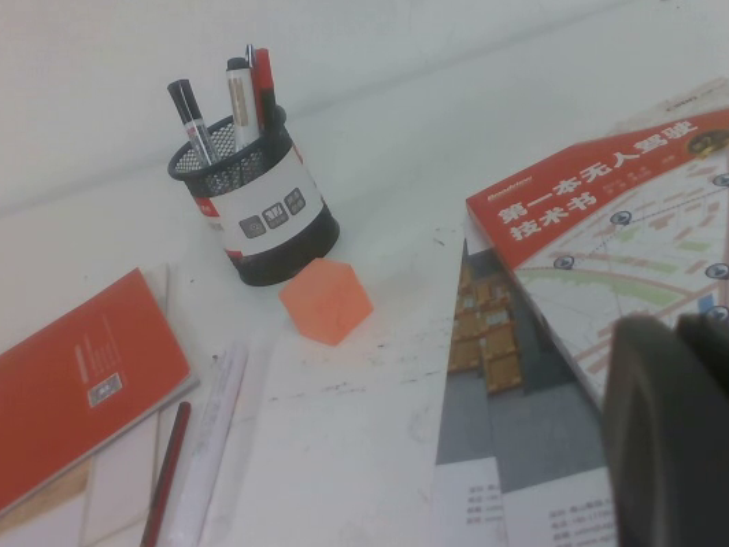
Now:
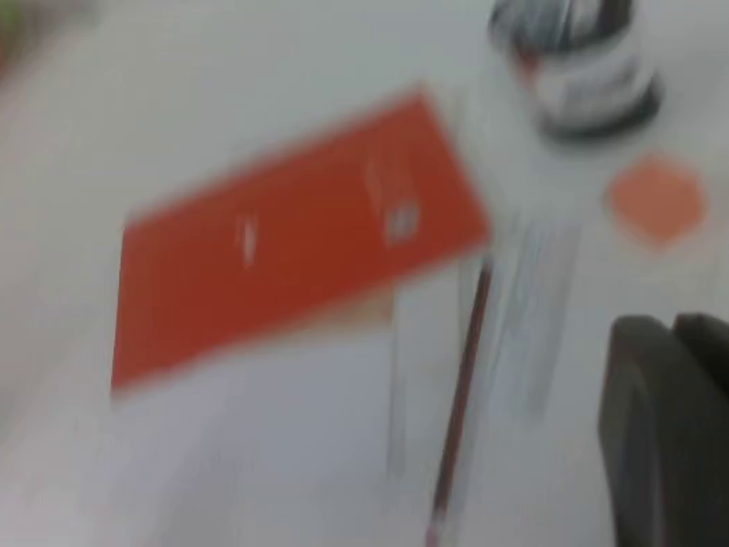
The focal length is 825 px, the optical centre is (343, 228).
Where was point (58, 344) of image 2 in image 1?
out of view
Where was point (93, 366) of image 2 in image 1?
out of view
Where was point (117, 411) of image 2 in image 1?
out of view
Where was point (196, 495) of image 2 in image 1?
out of view
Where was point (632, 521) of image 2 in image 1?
on the gripper
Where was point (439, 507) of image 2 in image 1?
out of view
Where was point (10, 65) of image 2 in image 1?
out of view
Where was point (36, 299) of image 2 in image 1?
out of view
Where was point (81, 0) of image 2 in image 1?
out of view
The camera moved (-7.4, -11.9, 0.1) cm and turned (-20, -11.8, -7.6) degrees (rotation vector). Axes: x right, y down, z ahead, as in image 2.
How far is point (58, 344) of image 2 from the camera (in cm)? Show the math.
Same point in image 1: out of view, so can't triangulate
Estimated depth ~ 66.7 cm
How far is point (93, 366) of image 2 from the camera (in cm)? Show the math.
Same point in image 1: out of view, so can't triangulate
Estimated depth ~ 62.5 cm
